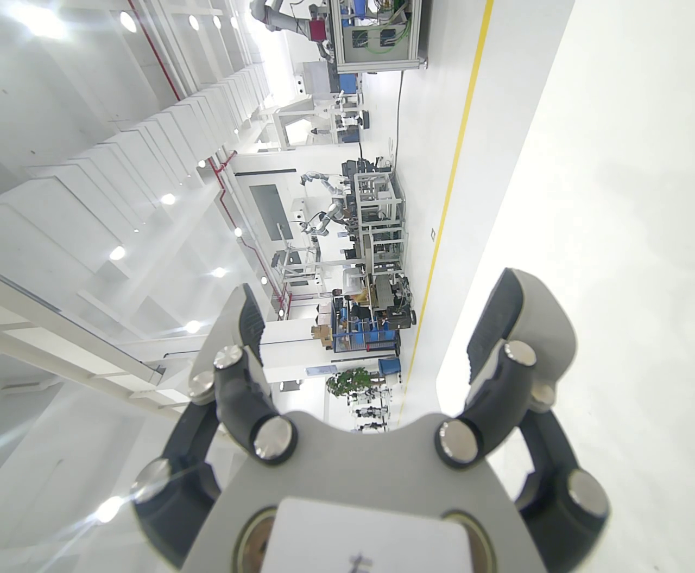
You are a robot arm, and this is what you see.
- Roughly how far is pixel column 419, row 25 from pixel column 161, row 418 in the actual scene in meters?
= 7.40
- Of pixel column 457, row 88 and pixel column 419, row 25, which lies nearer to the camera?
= pixel column 457, row 88
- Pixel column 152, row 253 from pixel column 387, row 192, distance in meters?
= 4.26
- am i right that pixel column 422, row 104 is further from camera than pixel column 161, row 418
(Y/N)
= N
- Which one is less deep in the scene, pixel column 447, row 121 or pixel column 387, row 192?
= pixel column 447, row 121
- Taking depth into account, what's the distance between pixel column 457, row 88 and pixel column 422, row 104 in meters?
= 0.99
